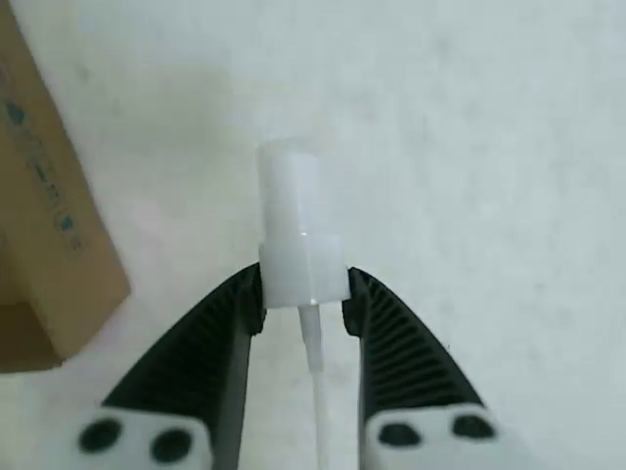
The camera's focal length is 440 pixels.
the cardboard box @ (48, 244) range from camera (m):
0.170
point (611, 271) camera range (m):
0.192
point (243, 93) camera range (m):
0.177
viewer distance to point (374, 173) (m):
0.184
